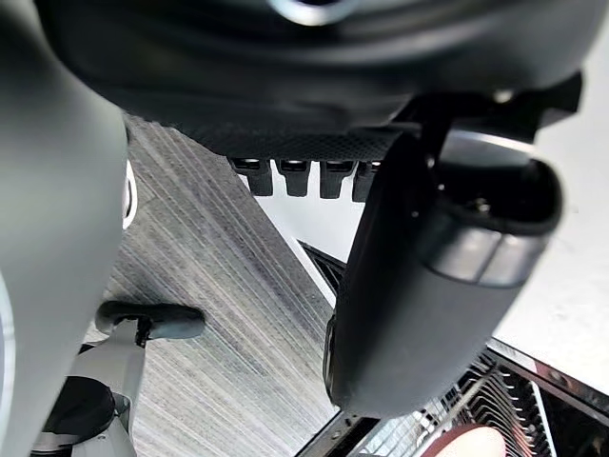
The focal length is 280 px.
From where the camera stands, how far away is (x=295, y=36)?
0.040 m

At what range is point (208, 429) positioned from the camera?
0.682 metres

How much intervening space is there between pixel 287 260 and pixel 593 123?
1.988 feet

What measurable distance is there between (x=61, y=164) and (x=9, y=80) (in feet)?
0.088

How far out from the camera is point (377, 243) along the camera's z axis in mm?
48

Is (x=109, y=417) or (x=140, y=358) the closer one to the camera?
(x=109, y=417)

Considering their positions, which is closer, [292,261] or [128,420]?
[128,420]

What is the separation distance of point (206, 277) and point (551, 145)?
1.979 ft

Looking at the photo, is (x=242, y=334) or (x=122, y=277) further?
(x=242, y=334)

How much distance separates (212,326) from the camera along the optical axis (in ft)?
2.048

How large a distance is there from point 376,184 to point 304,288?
2.157ft

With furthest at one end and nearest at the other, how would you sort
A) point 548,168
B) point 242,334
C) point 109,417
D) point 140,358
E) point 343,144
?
point 242,334
point 140,358
point 109,417
point 343,144
point 548,168

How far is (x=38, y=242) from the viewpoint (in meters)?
0.088

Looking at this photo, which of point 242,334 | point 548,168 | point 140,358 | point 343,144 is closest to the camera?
point 548,168

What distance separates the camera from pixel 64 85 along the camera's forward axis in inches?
3.48

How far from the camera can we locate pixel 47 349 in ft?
0.339

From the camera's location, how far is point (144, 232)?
529 millimetres

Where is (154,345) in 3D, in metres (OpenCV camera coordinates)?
(-0.339, 0.218, 0.584)

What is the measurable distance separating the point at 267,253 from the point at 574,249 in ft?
1.878

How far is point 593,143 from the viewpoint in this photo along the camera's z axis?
0.078 m

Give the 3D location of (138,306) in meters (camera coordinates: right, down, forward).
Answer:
(-0.352, 0.129, 0.552)

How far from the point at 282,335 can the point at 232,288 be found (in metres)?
0.183

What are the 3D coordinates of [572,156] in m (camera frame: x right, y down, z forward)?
(0.075, -0.025, 0.083)
